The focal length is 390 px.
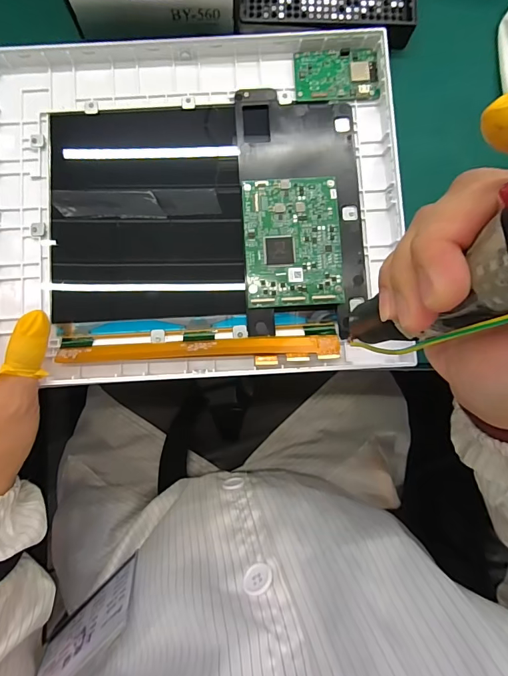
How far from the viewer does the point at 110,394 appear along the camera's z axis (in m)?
0.471

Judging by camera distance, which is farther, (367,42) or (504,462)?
(367,42)

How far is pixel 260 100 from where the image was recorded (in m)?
0.288

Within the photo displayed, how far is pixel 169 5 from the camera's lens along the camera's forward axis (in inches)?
10.45

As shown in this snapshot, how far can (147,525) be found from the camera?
1.165 feet

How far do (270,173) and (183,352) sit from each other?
14.9 cm

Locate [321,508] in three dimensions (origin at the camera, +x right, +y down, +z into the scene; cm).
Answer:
(4.8, 12.3, 29.3)

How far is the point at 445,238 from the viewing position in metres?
0.137

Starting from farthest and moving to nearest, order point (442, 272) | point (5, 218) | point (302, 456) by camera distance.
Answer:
point (302, 456), point (5, 218), point (442, 272)

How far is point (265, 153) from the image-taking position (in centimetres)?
28.6

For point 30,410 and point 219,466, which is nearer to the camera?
point 30,410

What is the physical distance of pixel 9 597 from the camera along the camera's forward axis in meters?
0.263

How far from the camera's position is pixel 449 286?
0.453 feet

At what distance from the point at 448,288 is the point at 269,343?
0.496 feet

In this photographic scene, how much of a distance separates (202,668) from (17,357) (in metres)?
0.204

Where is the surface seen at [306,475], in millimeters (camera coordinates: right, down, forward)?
(56, 148, 436)

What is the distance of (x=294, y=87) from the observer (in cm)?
29.2

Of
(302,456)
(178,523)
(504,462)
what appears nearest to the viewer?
(504,462)

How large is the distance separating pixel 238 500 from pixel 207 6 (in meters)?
0.376

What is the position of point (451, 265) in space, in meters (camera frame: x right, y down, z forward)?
(0.067, -0.025, 0.137)

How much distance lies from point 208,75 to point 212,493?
0.340m

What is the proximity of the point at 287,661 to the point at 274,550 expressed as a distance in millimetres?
64

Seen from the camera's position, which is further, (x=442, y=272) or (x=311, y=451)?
(x=311, y=451)
